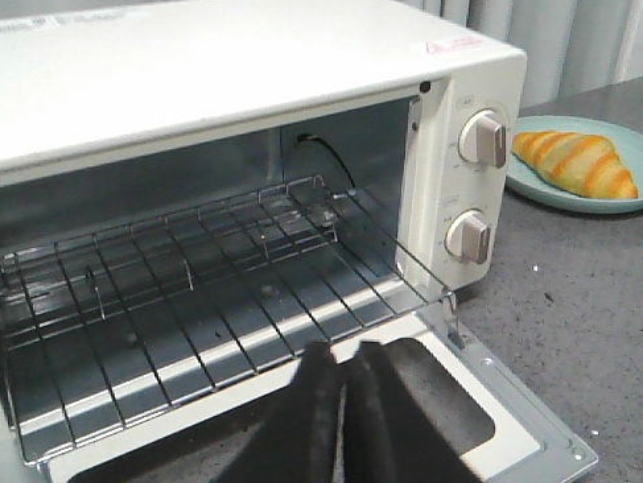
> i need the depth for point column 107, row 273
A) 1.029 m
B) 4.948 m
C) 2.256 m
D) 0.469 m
D
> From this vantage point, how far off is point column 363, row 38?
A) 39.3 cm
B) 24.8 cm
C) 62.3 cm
A
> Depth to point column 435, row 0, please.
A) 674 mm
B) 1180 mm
A
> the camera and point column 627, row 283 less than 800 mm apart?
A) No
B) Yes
B
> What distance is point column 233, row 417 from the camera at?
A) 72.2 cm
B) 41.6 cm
B
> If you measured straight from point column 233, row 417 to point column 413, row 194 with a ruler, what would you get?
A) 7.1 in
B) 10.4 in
A
